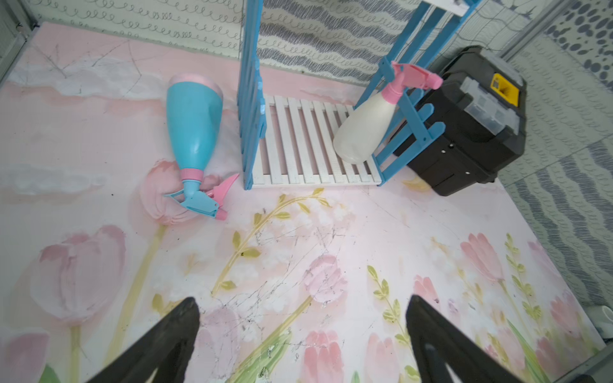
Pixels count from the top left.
Looking down from my wrist, is the white pink-triggered bottle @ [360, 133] off to my left?
[A] No
[B] Yes
Answer:
[A] No
How far ahead of the fingertips, in the direction they point, is the white pink-triggered bottle?
[A] 8 centimetres
[B] 20 centimetres
[C] 33 centimetres
[D] 13 centimetres
Answer:
[C] 33 centimetres
